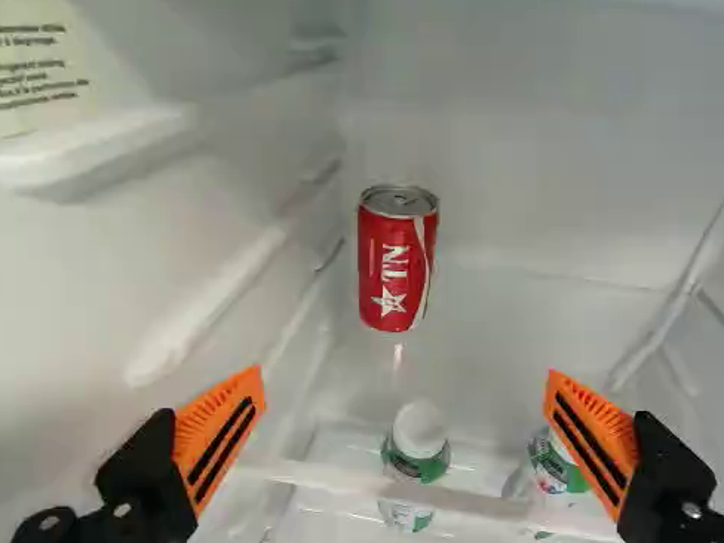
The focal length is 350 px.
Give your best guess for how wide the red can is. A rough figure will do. 5 cm
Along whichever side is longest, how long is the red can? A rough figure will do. 11 cm
